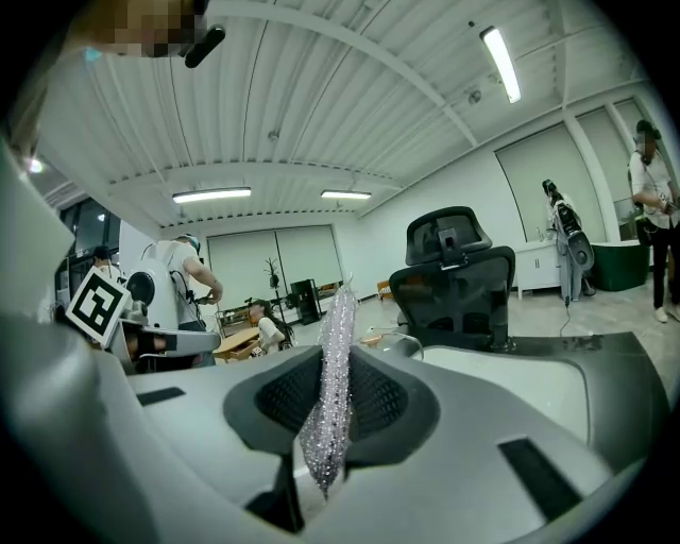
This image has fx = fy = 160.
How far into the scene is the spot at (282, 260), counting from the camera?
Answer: 4071 mm
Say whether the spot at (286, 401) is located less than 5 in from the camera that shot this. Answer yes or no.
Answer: yes
